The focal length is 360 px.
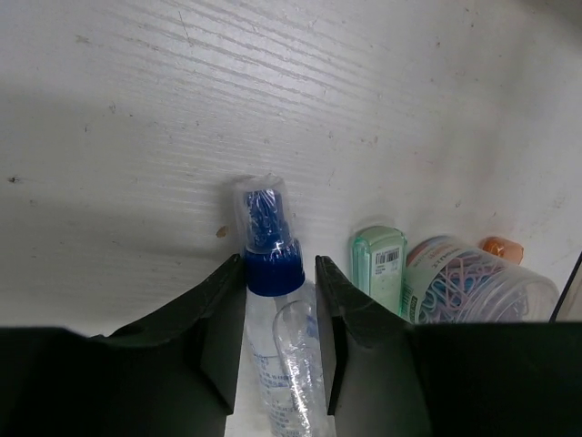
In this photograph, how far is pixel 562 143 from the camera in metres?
0.21

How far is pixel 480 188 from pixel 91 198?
0.623 feet

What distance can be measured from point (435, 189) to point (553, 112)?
0.09 m

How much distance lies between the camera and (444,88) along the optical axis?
0.17 meters

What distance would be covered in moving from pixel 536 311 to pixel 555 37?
5.60 inches

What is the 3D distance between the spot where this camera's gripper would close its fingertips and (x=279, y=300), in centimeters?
1.6

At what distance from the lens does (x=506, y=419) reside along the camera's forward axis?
0.03m

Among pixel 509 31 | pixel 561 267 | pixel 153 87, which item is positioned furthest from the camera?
pixel 561 267

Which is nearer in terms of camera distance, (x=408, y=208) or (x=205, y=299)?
(x=205, y=299)

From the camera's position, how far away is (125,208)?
0.418 ft

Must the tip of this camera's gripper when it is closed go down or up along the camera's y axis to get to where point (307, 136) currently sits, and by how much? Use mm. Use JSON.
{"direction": "up", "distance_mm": 52}

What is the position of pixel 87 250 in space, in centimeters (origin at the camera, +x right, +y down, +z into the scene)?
(-7.4, 1.0, 12.7)

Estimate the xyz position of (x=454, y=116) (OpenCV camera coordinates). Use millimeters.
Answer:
(79, -53, 174)

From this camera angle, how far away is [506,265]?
6.44 inches

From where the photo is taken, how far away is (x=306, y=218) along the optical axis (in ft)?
0.52

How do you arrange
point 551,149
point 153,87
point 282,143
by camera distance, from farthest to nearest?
point 551,149 > point 282,143 > point 153,87

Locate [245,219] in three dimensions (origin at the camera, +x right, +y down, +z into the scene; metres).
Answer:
(-0.018, -0.001, 0.134)

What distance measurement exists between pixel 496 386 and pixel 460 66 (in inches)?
6.83

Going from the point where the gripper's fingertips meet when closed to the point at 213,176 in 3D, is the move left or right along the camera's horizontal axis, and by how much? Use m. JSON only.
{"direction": "left", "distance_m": 0.025}

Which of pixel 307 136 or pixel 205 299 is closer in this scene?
pixel 205 299

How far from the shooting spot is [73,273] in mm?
127

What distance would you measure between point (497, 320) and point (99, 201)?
6.79 inches

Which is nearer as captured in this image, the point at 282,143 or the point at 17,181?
the point at 17,181

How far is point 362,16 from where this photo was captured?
14.1 cm

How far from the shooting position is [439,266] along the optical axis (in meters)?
0.17

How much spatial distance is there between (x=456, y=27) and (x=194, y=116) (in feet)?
0.41

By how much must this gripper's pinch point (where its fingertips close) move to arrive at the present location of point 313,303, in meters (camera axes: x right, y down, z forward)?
(0.014, 0.018, 0.004)
